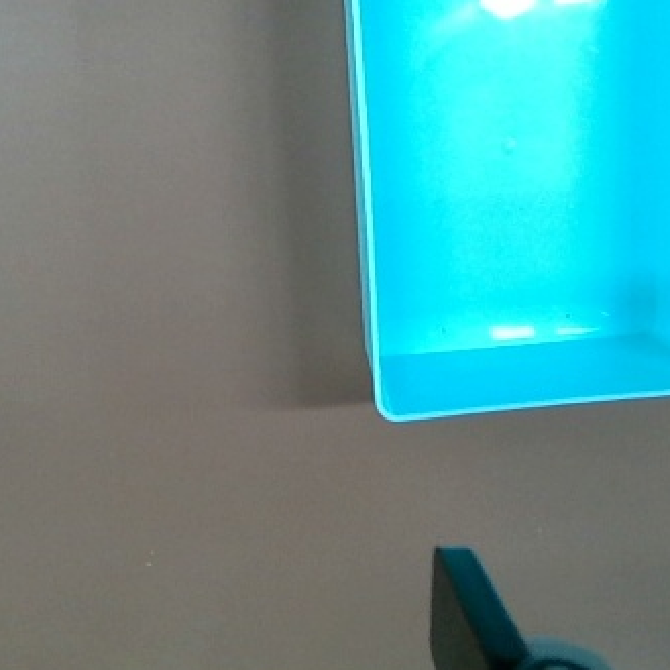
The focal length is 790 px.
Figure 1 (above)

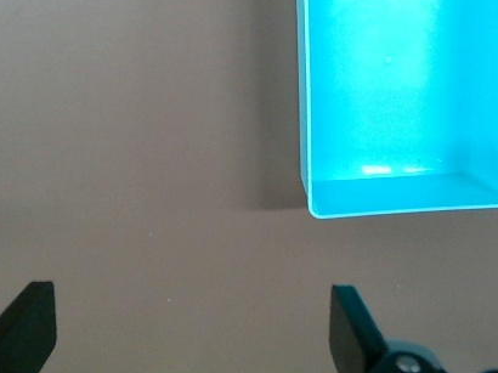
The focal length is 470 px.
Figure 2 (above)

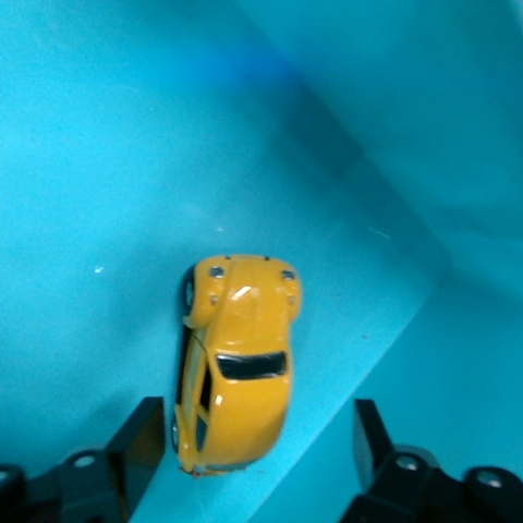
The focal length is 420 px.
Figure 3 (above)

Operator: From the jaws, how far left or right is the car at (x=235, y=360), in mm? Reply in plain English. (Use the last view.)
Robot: Approximately 9 mm left.
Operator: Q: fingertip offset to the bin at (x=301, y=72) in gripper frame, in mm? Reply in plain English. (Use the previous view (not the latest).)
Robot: Should be 100 mm right, 74 mm up and 397 mm forward.
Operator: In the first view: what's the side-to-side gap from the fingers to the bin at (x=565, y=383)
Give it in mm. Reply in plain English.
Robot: About 220 mm right, I think.
